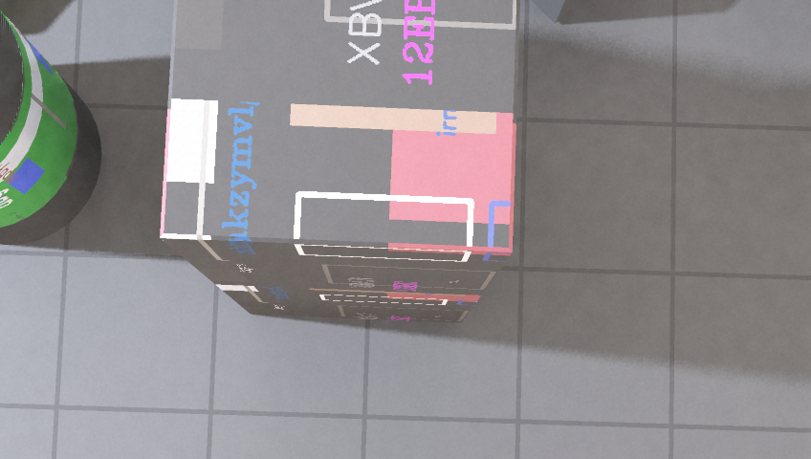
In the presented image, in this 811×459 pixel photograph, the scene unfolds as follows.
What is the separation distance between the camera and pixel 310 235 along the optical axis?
310 mm

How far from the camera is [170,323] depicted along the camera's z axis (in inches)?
20.44

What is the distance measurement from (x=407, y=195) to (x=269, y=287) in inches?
4.35

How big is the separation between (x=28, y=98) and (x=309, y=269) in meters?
0.107

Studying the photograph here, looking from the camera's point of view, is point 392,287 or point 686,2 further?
point 686,2

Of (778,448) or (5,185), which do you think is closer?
(5,185)

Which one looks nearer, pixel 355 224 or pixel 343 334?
pixel 355 224

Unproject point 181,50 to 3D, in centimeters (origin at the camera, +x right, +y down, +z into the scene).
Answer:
(-4.5, -3.6, 31.4)

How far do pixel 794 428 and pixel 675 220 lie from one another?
7.9 cm

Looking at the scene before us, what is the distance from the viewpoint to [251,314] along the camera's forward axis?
0.518 metres

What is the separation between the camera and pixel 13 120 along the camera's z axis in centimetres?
41.0

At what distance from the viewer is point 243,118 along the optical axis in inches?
12.30

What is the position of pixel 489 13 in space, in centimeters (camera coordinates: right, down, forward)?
(1.7, -4.3, 31.6)

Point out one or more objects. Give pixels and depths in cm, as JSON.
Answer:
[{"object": "box", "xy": [343, 153], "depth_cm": 31.2}]

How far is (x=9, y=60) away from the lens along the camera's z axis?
397 millimetres

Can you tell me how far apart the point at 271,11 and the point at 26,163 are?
0.149 meters

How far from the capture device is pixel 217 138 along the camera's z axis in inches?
12.28

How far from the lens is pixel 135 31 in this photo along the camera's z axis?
0.531 metres
